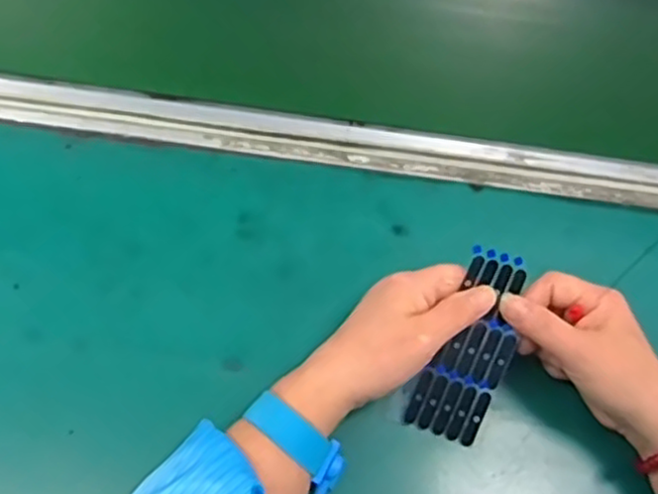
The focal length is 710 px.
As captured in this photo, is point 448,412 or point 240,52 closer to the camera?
point 448,412

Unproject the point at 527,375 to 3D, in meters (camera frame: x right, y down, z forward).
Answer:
(0.130, 0.084, 0.463)

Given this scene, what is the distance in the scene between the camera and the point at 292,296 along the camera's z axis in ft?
1.577

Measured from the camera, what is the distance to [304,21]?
2.011 feet

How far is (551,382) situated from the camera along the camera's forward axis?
461 millimetres

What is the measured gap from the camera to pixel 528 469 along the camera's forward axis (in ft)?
1.480

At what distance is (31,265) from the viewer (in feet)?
1.580

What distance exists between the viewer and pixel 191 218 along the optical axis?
19.72 inches

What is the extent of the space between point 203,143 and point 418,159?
16.1 centimetres

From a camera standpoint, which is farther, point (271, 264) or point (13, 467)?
point (271, 264)

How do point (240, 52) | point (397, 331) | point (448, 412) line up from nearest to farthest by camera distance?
1. point (397, 331)
2. point (448, 412)
3. point (240, 52)

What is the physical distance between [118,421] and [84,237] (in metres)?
0.128

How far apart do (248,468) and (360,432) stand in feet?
0.338

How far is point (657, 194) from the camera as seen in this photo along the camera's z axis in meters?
0.536

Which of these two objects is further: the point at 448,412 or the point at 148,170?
the point at 148,170

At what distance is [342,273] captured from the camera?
49.3cm

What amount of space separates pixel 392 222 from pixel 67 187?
23.1cm

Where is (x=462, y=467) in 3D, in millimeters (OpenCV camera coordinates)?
(85, 140, 450)

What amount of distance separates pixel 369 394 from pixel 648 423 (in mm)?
163

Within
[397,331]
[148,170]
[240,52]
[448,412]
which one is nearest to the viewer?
[397,331]

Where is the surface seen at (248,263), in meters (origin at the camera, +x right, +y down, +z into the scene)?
(-0.055, 0.011, 0.487)

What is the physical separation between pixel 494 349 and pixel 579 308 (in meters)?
0.057

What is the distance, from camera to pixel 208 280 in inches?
18.95
